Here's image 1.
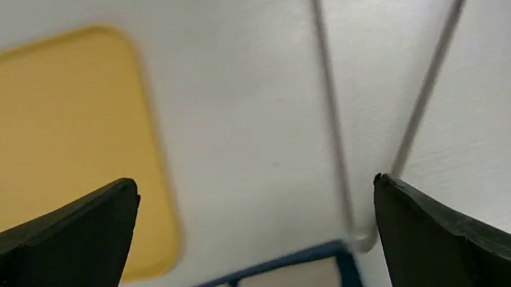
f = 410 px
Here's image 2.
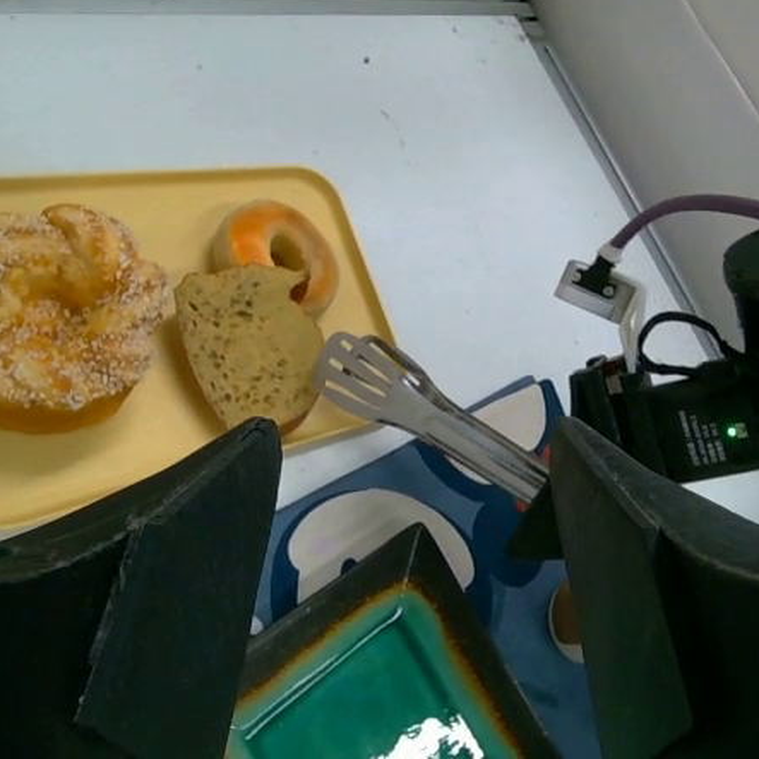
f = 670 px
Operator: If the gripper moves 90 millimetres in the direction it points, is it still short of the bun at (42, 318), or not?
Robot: Yes
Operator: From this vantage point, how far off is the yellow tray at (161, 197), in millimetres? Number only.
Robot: 482
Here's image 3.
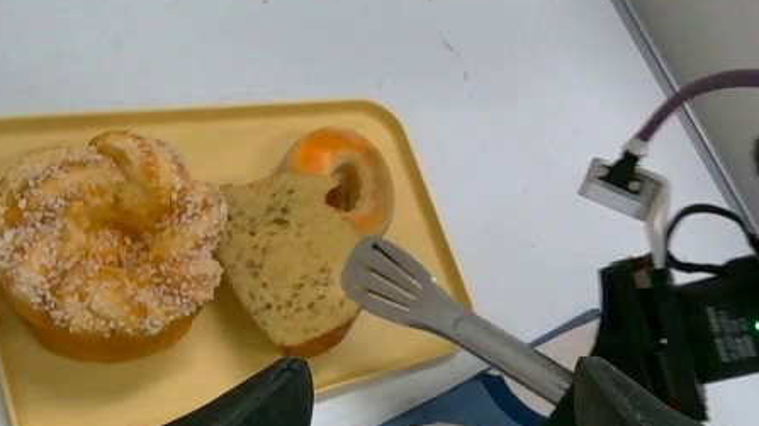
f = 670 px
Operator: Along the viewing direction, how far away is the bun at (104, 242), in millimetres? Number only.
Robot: 363
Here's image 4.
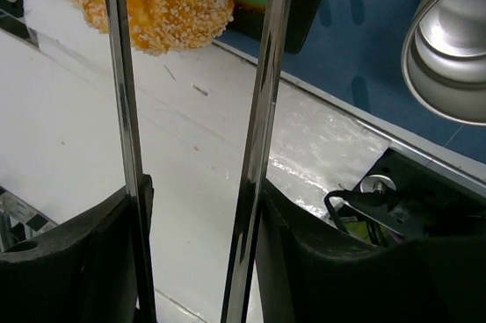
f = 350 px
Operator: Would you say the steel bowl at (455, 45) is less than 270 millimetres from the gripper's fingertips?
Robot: Yes
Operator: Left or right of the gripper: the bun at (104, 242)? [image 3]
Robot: left
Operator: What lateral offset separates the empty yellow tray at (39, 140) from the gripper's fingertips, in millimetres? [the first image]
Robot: left: 201
